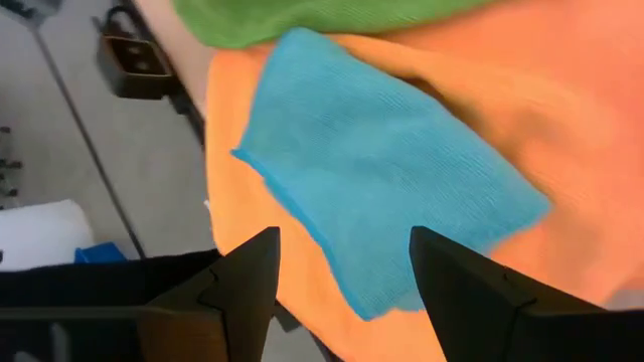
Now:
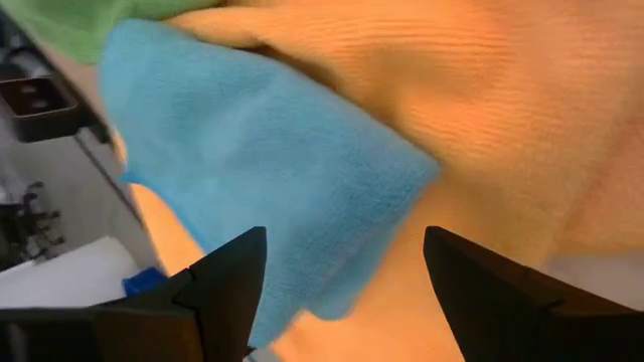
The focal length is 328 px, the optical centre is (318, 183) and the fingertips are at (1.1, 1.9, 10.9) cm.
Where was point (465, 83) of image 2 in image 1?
[588, 152]
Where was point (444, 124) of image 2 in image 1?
[561, 177]
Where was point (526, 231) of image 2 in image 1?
[609, 266]
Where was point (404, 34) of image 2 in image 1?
[551, 106]
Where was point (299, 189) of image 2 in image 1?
[422, 202]
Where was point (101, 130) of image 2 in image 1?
[185, 102]
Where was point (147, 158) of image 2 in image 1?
[270, 142]
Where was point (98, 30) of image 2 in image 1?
[242, 25]
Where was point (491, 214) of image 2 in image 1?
[583, 249]
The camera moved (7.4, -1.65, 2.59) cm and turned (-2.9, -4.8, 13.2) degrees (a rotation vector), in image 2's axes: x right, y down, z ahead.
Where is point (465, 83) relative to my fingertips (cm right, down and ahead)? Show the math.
Match in image 1: (588, 152)
Lens distortion: small
Without the rotation = (588, 152) rotated by (2.9, 4.8, -13.2) degrees = (623, 62)
Parallax in x = 623 - 465 = 158 px
Pixels from centre = 623 - 318 = 305 px
Depth = (focal length × move right - pixels from centre × move ahead) / parallax = (328 × 7.4 - 305 × 2.59) / 158 = (2427.2 - 789.95) / 158 = 1637.25 / 158 = 10.4 cm
Right of the camera = (x - centre x) × depth / focal length = (465 - 318) × 10.4 / 328 = 4.7 cm
Down from the camera = (y - centre y) × depth / focal length = (83 - 183) × 10.4 / 328 = -3.2 cm
From the fingertips = (right, down, depth) - fingertips = (4.7, -3.2, 10.4) - (1.1, 1.9, 10.9) = (3.6, -5.1, -0.5) cm
Is that point where the fingertips would close? no
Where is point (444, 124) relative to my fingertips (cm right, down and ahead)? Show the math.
Match in image 1: (561, 177)
Lens distortion: small
Without the rotation = (561, 177) rotated by (2.9, 4.8, -13.2) degrees = (598, 97)
Parallax in x = 598 - 444 = 154 px
Pixels from centre = 598 - 318 = 280 px
Depth = (focal length × move right - pixels from centre × move ahead) / parallax = (328 × 7.4 - 280 × 2.59) / 154 = (2427.2 - 725.2) / 154 = 1702 / 154 = 11.1 cm
Right of the camera = (x - centre x) × depth / focal length = (444 - 318) × 11.1 / 328 = 4.3 cm
Down from the camera = (y - centre y) × depth / focal length = (124 - 183) × 11.1 / 328 = -2.0 cm
From the fingertips = (right, down, depth) - fingertips = (4.3, -2.0, 11.1) - (1.1, 1.9, 10.9) = (3.2, -3.9, 0.2) cm
Is that point where the fingertips would close? no
